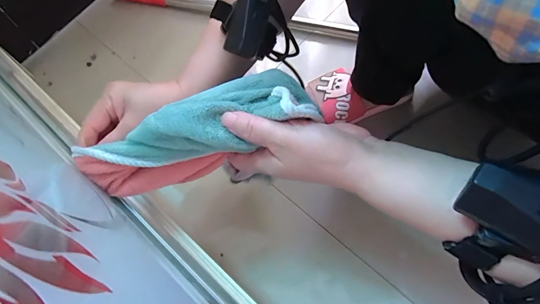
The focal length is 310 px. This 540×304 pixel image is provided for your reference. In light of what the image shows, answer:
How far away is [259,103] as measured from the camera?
27.4 centimetres

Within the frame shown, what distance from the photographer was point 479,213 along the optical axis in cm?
20.3

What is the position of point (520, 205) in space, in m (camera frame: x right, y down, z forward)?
(0.133, 0.028, 0.182)

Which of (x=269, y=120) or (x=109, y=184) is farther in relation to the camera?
(x=109, y=184)

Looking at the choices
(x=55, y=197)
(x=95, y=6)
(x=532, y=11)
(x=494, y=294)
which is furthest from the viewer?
(x=95, y=6)

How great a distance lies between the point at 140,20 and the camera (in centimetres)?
64.5

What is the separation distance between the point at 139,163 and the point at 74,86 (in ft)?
1.39

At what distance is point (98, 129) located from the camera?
0.30m

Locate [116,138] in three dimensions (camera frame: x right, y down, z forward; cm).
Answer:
(-15.5, -1.4, 30.3)

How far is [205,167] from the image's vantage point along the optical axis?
0.32 metres

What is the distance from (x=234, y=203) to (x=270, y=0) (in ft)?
1.08

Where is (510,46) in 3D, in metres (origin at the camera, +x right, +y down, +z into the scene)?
(0.116, -0.051, 0.164)

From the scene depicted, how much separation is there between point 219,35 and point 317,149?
0.17 meters

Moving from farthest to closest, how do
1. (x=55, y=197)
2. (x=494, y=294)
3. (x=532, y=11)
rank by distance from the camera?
(x=55, y=197) > (x=494, y=294) > (x=532, y=11)

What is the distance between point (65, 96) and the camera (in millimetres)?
584

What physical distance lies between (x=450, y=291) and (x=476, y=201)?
0.40 metres

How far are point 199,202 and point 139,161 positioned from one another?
221 millimetres

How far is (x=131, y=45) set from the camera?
0.61m

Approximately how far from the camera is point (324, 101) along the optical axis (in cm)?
53.4

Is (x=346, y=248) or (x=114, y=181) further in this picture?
(x=346, y=248)

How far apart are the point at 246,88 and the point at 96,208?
190 mm

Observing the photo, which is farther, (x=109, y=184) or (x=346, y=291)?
(x=346, y=291)

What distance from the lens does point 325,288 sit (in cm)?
50.6
